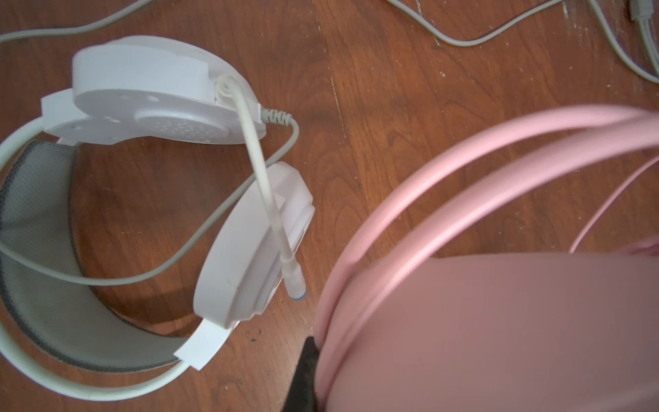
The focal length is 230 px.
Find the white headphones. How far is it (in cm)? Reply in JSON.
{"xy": [152, 86], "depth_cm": 10.2}
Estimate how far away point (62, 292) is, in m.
0.167
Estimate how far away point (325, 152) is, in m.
0.207
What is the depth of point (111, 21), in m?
0.195
